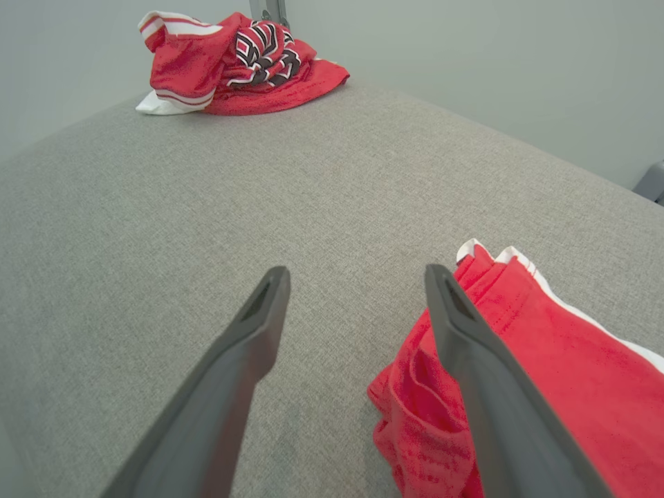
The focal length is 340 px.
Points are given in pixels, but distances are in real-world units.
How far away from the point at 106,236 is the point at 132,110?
22.1cm

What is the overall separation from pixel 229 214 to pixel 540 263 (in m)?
0.244

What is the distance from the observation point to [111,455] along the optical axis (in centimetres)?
19.7

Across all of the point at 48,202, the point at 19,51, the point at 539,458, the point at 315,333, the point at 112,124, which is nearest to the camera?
the point at 539,458

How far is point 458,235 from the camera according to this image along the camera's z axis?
0.856 ft

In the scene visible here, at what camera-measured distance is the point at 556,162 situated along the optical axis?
343 mm

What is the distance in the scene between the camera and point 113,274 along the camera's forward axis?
0.264 m

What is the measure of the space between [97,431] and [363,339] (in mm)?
171

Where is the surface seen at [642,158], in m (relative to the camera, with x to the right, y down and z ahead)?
(0.535, -0.156, 0.551)

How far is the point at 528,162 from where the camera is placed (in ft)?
1.086

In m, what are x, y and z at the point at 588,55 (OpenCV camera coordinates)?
(0.420, -0.317, 0.527)

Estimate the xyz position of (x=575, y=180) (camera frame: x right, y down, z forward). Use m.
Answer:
(0.238, -0.068, 0.322)

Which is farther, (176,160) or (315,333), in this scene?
(176,160)

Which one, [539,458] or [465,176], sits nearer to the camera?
[539,458]

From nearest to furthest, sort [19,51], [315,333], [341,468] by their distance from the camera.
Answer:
[341,468]
[315,333]
[19,51]

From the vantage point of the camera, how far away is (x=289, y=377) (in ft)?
0.672

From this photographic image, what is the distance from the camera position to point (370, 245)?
0.257 metres

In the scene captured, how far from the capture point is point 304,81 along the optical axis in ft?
1.291

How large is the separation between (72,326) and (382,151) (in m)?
0.293

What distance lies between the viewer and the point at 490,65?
645 millimetres

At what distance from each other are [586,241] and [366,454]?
227 millimetres

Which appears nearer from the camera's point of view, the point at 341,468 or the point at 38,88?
the point at 341,468

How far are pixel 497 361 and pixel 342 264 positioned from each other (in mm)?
181
